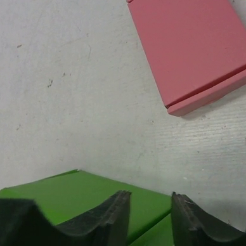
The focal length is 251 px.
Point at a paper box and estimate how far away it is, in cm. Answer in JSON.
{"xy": [76, 200], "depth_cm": 17.3}
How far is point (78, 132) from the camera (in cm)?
26.9
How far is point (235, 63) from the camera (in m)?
0.173
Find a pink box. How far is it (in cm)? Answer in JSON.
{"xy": [193, 35], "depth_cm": 19.4}
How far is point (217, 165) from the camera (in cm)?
18.9
